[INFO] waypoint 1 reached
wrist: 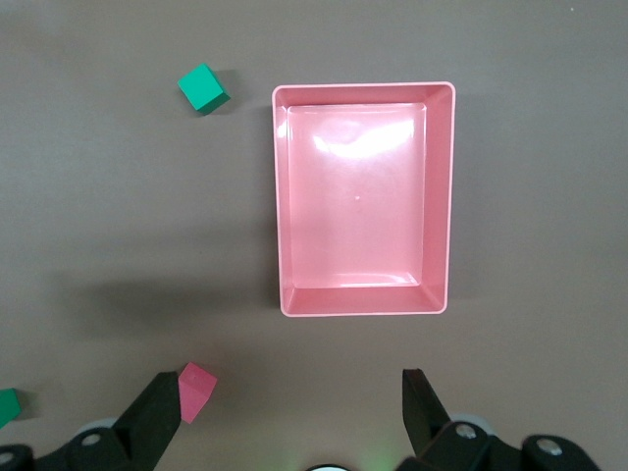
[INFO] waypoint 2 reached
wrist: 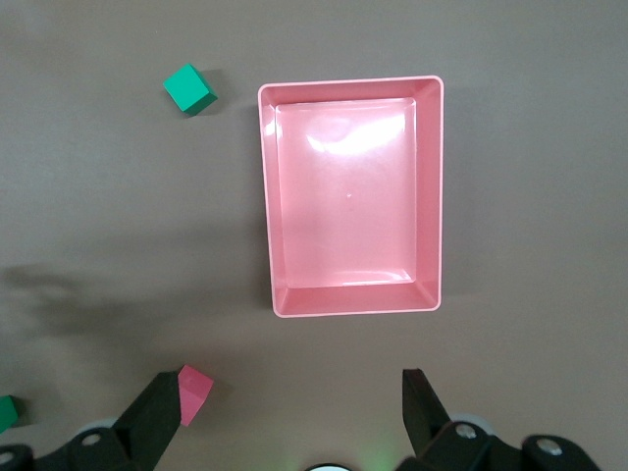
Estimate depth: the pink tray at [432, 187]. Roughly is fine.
545 mm
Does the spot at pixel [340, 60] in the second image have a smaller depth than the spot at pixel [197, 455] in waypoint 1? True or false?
true
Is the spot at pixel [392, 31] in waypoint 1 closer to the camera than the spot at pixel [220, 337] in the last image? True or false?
true
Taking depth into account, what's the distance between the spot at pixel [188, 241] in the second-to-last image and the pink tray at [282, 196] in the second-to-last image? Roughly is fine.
194 mm
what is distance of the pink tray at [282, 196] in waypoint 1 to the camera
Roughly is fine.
562 mm
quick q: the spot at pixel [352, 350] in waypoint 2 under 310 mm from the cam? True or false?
false
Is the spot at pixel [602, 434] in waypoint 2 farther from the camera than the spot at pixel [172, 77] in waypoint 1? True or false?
true
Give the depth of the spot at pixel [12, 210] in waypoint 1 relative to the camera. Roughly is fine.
631 mm
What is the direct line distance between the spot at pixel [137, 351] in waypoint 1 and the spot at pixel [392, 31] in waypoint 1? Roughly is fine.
687 mm
